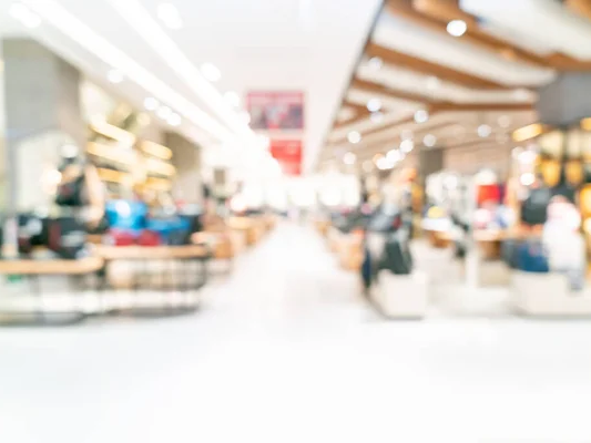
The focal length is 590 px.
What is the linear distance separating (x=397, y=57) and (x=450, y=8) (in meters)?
2.22

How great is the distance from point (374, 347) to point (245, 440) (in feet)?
7.31

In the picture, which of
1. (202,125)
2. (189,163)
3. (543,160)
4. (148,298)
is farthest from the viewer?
(189,163)

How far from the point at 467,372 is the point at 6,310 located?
5254 mm

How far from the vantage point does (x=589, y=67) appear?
8.71 meters

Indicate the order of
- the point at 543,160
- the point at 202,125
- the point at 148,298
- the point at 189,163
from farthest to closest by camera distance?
the point at 189,163, the point at 202,125, the point at 543,160, the point at 148,298

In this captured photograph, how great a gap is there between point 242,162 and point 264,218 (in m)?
2.49

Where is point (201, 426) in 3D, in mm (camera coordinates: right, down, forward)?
(-548, 1196, 3425)

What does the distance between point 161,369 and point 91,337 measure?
1.42 m

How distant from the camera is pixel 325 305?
7349 millimetres

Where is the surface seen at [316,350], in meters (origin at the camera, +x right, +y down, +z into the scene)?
(0.18, 1.12, 5.11)

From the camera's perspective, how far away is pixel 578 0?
6322 mm

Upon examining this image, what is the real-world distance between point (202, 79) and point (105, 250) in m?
3.68

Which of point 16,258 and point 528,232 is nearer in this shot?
point 16,258

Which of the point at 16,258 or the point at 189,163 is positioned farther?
the point at 189,163

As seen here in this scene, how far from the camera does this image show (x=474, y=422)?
11.5 ft

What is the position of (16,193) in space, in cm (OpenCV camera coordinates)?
(-413, -42, 872)

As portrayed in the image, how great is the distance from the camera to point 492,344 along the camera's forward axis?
5.33 m

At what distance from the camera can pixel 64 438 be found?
3.30 meters

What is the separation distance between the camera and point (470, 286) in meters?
8.76

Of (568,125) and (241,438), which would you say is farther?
(568,125)

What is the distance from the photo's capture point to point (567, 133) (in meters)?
8.87

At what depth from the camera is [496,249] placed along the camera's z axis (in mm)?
11194
